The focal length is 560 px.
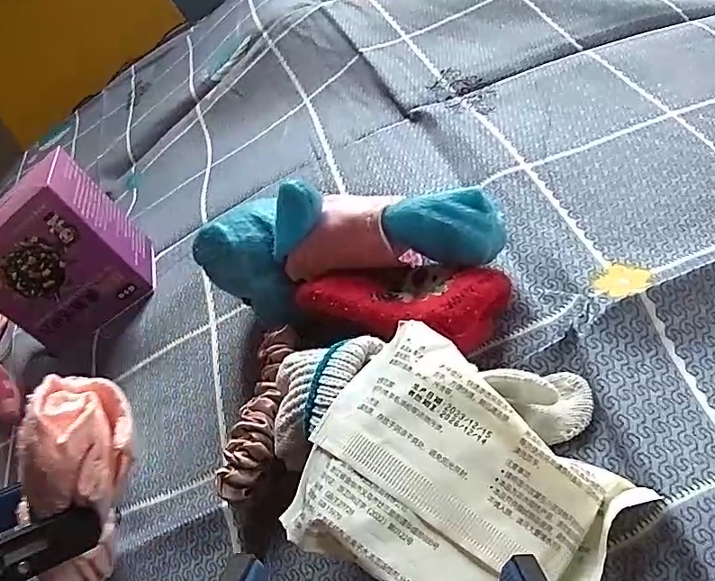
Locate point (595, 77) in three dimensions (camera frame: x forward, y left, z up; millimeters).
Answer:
(337, -157, 155)

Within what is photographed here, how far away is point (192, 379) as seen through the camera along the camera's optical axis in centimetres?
30.5

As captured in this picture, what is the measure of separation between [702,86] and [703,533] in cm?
29.1

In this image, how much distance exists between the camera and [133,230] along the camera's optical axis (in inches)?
15.72

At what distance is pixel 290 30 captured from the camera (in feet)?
1.652

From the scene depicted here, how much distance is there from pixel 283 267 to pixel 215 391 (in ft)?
0.262

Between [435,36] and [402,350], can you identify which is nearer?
[402,350]

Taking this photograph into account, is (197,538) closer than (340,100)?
Yes

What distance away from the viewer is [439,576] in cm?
14.4

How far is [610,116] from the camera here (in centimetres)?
30.5

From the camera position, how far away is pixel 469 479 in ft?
0.512

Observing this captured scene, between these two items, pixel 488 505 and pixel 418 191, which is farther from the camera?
pixel 418 191

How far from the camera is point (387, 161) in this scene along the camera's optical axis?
35.2 centimetres

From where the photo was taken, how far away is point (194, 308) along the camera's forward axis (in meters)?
0.344

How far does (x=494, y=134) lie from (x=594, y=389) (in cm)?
18.9

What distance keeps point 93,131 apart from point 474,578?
74.8cm

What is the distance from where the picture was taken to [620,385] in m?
0.188

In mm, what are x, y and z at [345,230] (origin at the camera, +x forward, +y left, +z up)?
(241, 5, 26)

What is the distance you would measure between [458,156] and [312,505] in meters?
0.237

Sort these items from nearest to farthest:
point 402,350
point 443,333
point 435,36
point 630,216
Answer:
point 402,350 → point 443,333 → point 630,216 → point 435,36

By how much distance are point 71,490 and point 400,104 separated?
328mm

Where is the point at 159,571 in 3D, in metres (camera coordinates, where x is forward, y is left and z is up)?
(0.227, 0.097, -0.129)

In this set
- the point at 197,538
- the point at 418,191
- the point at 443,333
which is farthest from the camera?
the point at 418,191
